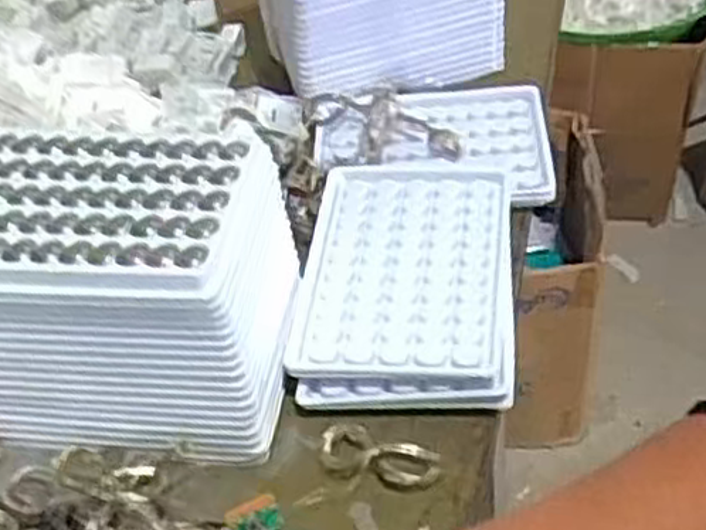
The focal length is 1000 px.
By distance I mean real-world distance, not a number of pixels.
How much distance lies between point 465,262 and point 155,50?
28.5cm

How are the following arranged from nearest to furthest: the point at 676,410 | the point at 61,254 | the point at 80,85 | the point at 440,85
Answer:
1. the point at 61,254
2. the point at 80,85
3. the point at 440,85
4. the point at 676,410

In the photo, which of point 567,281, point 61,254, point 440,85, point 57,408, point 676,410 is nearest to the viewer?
point 61,254

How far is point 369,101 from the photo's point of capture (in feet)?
1.882

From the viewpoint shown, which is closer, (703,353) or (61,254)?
(61,254)

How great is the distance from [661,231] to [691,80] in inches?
9.20

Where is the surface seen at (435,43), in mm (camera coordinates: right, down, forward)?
(50, -133, 595)

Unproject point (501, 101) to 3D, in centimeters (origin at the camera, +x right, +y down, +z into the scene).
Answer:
(8.6, -9.5, 57.3)

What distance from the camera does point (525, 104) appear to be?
570mm

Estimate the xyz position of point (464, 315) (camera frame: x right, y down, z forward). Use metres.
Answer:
(0.050, 0.023, 0.446)

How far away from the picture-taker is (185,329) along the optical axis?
38.8 centimetres

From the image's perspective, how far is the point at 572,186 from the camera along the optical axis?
123.6cm

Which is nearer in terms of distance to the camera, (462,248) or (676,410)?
(462,248)

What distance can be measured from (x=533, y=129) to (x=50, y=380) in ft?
0.955

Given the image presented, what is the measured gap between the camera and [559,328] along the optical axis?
1.097 m

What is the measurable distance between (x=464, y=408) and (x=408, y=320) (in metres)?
0.047

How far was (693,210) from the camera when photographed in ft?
4.962

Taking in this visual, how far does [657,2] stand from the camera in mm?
1307

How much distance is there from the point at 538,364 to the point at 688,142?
535 mm

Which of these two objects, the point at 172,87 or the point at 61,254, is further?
the point at 172,87

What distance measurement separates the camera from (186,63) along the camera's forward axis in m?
0.641

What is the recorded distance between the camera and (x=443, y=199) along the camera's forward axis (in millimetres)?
499

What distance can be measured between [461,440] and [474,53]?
10.81 inches
